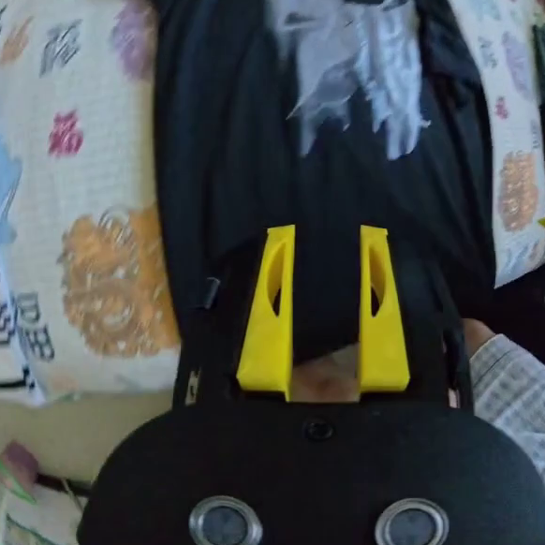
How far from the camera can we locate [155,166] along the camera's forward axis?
0.721ft

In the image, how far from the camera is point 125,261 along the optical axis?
0.790 feet

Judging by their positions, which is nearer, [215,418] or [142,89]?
[215,418]

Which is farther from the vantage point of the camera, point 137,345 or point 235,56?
point 137,345

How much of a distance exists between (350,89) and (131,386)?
407 millimetres

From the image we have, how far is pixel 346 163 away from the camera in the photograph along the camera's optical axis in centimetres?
24.3

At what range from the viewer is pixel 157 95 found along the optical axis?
0.648 feet

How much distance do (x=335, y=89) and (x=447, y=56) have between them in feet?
0.632

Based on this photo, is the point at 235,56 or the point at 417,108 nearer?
the point at 235,56

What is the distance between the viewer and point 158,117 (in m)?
0.205

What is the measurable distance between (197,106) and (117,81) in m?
0.088

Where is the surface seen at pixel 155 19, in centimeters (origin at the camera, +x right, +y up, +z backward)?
(-13.5, 23.5, -17.0)

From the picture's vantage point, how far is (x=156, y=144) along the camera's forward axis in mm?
213

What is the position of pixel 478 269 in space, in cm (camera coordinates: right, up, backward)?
(31.7, -0.8, -32.9)

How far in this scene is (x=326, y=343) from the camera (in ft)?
1.011

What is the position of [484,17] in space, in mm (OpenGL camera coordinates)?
(355, 440, -202)

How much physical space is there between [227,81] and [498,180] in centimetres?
42.5

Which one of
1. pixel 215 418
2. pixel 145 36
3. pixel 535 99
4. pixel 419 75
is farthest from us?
pixel 535 99

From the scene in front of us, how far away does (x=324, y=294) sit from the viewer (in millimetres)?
286

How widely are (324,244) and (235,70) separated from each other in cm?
19.6

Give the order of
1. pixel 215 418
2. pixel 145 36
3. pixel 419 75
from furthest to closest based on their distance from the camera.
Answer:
pixel 419 75
pixel 145 36
pixel 215 418

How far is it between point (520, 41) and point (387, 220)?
55.8 cm

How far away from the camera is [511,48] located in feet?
0.750
